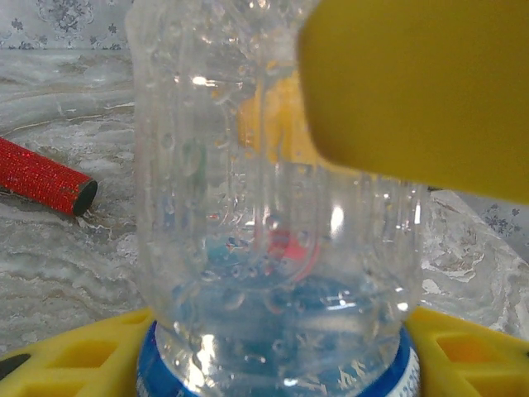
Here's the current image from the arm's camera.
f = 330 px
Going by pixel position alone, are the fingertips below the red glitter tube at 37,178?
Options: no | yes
yes
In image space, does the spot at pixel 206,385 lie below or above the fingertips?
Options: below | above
below
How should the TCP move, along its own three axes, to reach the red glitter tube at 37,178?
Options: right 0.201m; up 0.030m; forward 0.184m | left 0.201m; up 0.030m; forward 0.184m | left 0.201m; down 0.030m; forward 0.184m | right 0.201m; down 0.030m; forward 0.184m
left 0.201m; down 0.030m; forward 0.184m
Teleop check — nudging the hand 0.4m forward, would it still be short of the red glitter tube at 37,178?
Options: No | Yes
No
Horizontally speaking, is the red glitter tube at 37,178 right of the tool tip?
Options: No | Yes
No
